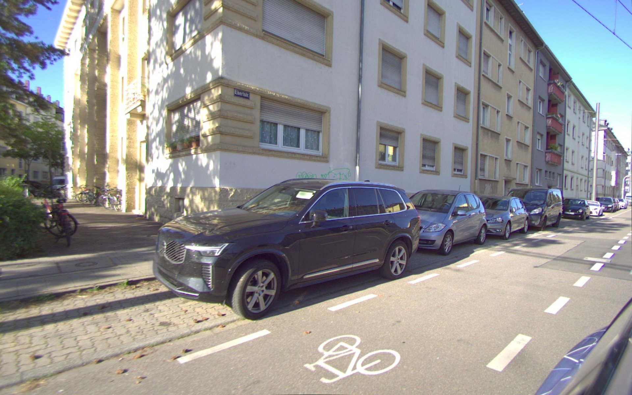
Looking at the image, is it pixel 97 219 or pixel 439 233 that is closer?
pixel 439 233

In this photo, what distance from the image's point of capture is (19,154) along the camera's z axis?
4894cm

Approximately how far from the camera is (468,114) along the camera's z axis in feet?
61.9

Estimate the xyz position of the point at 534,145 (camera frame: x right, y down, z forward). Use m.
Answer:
(19.21, -3.99, 28.14)

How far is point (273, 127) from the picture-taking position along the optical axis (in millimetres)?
9863

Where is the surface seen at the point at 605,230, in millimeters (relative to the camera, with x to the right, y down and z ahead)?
(12753, 1549, 14205)

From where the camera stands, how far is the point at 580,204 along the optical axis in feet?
74.7

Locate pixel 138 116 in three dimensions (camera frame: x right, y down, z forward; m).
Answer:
(-7.81, -3.35, 14.69)

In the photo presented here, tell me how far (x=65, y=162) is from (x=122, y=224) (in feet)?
94.1

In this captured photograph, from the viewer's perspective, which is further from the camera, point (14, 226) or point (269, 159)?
point (269, 159)

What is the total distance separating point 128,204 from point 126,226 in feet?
20.0

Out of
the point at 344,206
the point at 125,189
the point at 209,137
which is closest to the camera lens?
the point at 344,206

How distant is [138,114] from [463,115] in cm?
1656

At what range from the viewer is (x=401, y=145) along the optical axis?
14.2m

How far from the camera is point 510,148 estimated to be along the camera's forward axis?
2448 centimetres

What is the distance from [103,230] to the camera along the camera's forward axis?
8.98 m

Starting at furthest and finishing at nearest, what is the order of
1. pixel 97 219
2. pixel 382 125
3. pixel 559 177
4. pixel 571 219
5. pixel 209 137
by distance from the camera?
pixel 559 177, pixel 571 219, pixel 382 125, pixel 97 219, pixel 209 137

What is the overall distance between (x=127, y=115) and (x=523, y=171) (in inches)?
1096

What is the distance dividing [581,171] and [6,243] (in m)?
55.8

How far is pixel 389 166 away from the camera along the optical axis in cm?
1353

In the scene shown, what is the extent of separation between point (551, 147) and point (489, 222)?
26066 mm

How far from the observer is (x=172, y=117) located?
37.0 feet

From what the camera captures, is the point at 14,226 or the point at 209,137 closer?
the point at 14,226
